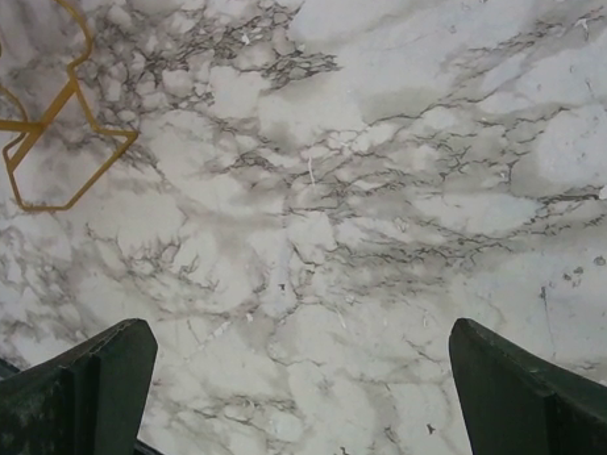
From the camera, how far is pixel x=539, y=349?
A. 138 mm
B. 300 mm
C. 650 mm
B
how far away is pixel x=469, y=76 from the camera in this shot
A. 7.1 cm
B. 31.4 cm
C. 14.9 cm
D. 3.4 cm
B
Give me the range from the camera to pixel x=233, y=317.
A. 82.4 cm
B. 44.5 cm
B
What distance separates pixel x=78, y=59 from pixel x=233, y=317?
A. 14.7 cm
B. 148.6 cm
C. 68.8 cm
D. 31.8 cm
D
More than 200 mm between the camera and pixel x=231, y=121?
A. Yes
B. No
A
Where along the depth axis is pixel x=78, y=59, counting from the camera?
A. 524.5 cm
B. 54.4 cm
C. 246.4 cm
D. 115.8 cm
B
